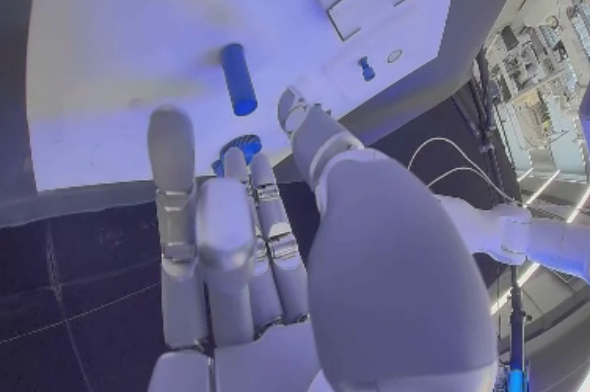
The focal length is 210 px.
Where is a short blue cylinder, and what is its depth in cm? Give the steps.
Position in the image: (233, 55)
Opposite edges: (229, 44), (247, 113)
Span in the image = √((247 − 229)² + (113 − 44)²) = 71 px
True span ≈ 4.4 cm
Depth = focal length × true span ÷ span in the image = 210 × 4.4 ÷ 71 = 13.0 cm
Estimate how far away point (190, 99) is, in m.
0.154
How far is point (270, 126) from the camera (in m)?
0.280
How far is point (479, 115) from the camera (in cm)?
65.1
